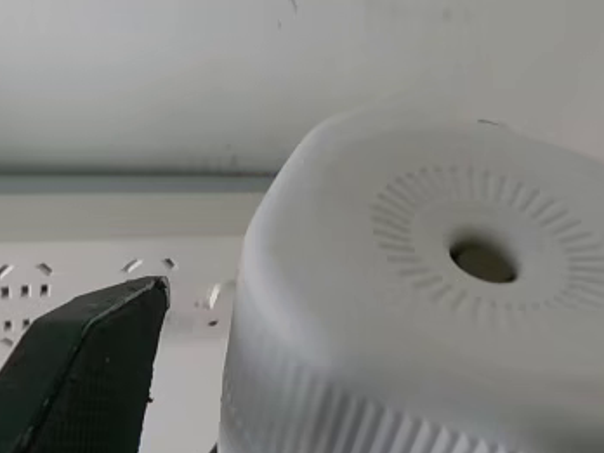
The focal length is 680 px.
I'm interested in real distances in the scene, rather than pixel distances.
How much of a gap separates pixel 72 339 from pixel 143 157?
16.5 centimetres

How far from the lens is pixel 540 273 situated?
0.078 meters

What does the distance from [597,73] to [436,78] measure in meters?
0.067

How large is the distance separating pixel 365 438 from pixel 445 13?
17.1 cm

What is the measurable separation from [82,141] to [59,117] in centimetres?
1.2

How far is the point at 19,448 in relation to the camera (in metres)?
0.062

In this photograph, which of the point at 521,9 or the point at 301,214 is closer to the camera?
the point at 301,214

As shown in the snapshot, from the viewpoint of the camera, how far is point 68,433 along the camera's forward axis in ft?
0.225

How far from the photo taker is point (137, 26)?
0.190 meters

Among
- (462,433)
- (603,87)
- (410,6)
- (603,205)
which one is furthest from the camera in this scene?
(603,87)

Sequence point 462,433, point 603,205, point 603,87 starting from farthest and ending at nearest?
point 603,87 → point 603,205 → point 462,433

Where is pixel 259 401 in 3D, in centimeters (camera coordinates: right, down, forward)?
(-0.5, 2.0, 7.6)

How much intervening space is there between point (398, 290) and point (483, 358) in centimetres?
1.1

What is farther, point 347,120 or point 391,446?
point 347,120

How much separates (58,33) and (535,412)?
16.6 cm

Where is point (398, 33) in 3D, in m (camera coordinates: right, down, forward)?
(0.030, -0.060, 0.212)

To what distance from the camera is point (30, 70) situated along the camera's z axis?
19.4cm

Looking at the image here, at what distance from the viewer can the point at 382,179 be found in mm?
86

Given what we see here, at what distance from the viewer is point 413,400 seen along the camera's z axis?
65mm

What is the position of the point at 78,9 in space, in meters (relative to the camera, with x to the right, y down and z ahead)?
(-0.059, -0.057, 0.182)

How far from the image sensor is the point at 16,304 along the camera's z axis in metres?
0.231

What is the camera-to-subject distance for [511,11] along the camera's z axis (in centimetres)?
21.4

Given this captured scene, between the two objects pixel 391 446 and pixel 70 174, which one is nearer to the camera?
pixel 391 446
